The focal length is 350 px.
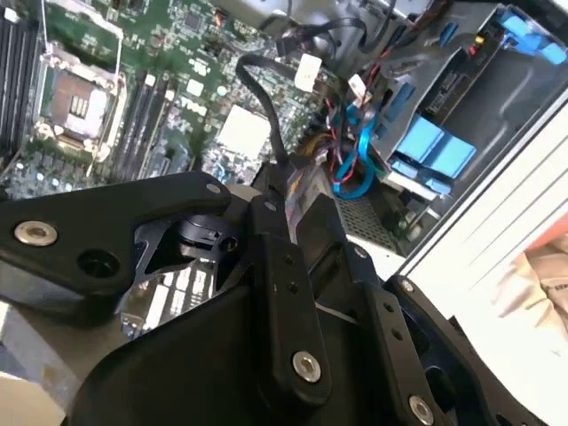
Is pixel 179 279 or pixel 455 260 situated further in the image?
pixel 455 260

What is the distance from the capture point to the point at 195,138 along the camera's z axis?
36.7cm

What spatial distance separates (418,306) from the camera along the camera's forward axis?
104 mm

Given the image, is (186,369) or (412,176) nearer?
(186,369)

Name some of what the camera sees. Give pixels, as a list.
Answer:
- black cable (268, 106)

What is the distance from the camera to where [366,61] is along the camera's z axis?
0.302m

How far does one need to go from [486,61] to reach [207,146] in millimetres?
260

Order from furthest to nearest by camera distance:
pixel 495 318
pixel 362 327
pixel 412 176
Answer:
1. pixel 495 318
2. pixel 412 176
3. pixel 362 327

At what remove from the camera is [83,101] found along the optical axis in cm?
33.7

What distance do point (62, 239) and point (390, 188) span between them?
300mm

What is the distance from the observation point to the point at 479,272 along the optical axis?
532 millimetres

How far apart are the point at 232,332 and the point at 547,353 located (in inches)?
25.95

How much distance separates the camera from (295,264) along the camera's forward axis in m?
0.089

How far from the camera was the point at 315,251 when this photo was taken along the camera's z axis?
12.8 centimetres

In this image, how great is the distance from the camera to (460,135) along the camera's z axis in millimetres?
289

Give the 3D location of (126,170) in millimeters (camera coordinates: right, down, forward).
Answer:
(-167, -44, 373)

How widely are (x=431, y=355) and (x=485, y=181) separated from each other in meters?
0.192

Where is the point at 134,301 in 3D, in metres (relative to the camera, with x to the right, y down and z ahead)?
(-0.159, 0.095, 0.374)
